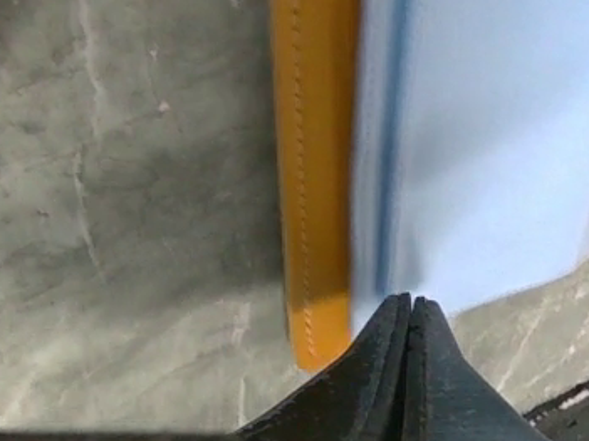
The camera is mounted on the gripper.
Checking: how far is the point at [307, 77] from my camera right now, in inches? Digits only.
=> 4.5
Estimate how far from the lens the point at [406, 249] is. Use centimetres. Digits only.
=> 14.6
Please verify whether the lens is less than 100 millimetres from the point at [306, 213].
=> no
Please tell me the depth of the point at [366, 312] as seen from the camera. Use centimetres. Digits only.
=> 15.4
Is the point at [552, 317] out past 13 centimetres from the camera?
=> yes
